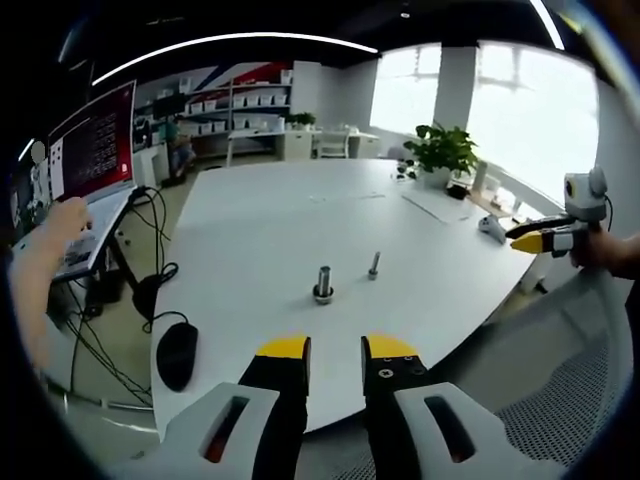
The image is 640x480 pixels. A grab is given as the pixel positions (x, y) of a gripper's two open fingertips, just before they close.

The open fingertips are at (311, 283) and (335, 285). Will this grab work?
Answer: Yes

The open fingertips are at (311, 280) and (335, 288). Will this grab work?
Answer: Yes

